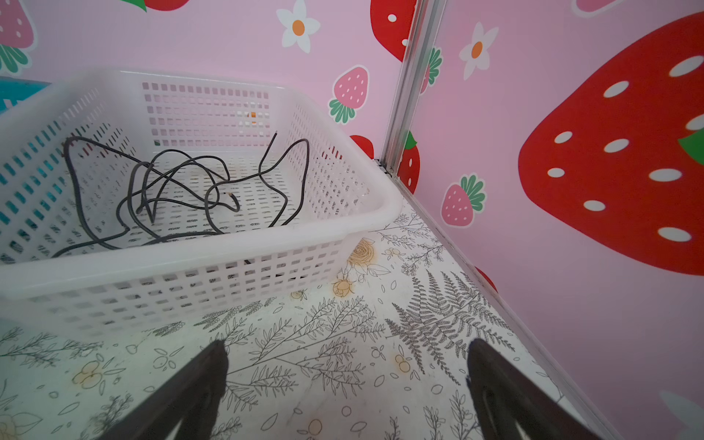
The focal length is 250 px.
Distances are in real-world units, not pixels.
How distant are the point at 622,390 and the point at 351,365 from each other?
242 millimetres

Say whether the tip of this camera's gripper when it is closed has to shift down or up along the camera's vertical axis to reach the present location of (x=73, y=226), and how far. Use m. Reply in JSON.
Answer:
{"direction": "up", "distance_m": 0.042}

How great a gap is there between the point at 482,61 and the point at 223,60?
0.367 metres

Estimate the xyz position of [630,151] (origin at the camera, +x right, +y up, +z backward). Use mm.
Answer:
(231, 48, -201)

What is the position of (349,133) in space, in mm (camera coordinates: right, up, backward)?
(2, 150, -493)

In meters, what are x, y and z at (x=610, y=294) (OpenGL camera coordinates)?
(0.234, -0.068, -0.220)

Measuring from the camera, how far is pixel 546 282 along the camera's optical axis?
0.882 feet

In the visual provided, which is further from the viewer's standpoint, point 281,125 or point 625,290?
point 281,125

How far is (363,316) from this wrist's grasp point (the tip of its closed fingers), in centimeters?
13.8

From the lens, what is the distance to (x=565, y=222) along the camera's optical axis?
0.248 meters

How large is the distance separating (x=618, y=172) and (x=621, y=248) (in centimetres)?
6.1

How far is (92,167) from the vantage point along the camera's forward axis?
0.227m

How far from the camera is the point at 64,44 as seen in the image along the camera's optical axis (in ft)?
1.006

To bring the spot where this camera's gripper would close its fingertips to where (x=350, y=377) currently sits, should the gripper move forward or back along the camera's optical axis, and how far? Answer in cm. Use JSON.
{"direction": "forward", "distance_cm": 9.2}

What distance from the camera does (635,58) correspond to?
0.195 metres

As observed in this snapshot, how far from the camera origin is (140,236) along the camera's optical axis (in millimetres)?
232

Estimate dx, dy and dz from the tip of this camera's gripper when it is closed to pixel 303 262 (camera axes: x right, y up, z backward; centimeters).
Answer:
(-3.2, 1.6, -9.2)

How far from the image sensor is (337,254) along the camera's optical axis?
0.200 m

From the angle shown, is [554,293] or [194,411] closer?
[194,411]

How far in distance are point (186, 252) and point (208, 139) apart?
0.326 metres

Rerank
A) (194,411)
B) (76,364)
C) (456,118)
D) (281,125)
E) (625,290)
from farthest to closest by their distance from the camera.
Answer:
1. (281,125)
2. (456,118)
3. (625,290)
4. (76,364)
5. (194,411)

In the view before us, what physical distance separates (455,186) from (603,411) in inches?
10.68

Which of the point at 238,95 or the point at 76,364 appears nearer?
the point at 76,364

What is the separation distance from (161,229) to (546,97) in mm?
413

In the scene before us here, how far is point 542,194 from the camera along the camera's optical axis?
266mm

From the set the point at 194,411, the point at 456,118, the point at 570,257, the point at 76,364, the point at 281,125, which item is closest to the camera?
the point at 194,411

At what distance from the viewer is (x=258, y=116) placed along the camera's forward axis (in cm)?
40.3
